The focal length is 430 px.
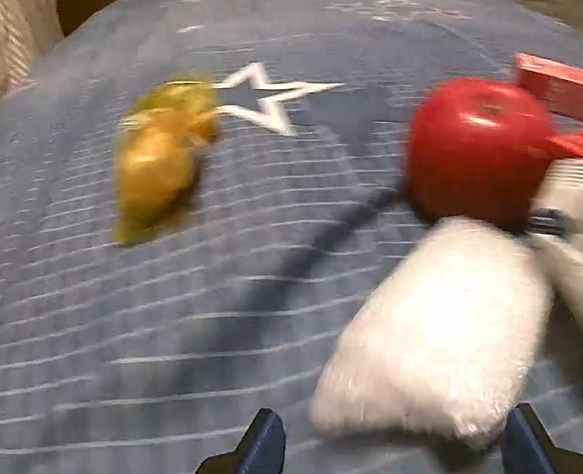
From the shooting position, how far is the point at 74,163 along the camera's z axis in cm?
25.4

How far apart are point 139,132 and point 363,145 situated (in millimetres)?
120

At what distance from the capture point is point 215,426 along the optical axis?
11.4 centimetres

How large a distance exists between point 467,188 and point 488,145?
0.021m

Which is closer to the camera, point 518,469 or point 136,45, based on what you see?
point 518,469

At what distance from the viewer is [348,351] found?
0.115 metres

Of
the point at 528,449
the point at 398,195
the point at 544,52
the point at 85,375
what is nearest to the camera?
the point at 528,449

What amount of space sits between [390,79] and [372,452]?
0.939 ft

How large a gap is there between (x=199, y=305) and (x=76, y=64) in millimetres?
459

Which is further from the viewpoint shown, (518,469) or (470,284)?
(470,284)

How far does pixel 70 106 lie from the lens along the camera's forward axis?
0.340 meters

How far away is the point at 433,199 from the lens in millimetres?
179

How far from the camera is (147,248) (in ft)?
0.588

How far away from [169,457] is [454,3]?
2.325ft

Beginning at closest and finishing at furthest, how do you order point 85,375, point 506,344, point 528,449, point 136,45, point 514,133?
point 528,449, point 506,344, point 85,375, point 514,133, point 136,45

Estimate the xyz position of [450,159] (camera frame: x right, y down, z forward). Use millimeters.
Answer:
(64, -34, 166)

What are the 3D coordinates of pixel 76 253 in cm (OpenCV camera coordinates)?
(-10.4, 0.3, 18.5)

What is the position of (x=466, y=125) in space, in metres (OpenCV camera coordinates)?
(0.070, -0.049, 0.162)

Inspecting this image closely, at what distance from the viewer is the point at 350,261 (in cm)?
16.1

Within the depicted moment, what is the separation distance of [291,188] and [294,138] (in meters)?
0.056

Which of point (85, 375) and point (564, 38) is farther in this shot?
point (564, 38)

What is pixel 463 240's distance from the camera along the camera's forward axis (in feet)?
0.432

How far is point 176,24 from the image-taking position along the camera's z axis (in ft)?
1.718
